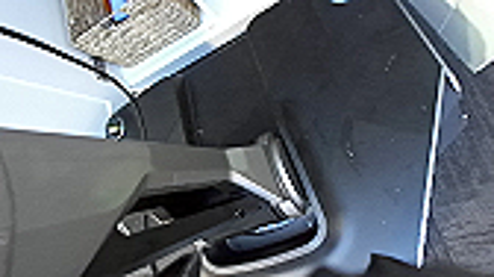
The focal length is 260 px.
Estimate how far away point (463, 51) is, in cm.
48.9
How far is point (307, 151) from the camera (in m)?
0.40
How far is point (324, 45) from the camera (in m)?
0.42
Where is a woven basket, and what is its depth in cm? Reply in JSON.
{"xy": [124, 42], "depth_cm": 72.0}
